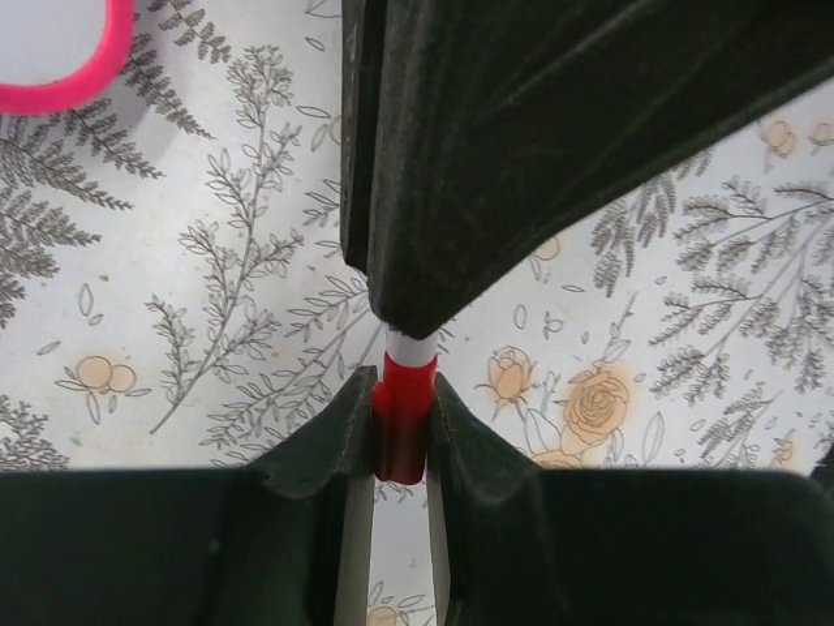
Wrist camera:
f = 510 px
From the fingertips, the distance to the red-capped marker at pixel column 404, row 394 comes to 4.1 cm.
